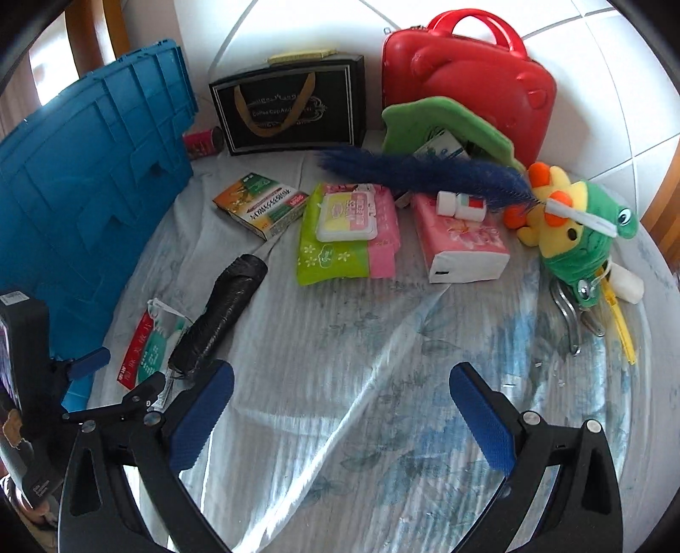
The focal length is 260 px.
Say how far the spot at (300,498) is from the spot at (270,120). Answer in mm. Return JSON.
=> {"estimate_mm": 538}
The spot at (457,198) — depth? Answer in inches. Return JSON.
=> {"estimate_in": 9.0}
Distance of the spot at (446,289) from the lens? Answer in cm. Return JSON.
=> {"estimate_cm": 26.1}
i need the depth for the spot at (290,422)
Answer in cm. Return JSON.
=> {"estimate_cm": 20.1}
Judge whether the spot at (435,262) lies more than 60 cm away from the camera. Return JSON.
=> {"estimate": false}
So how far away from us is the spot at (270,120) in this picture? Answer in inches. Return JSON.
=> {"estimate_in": 15.5}
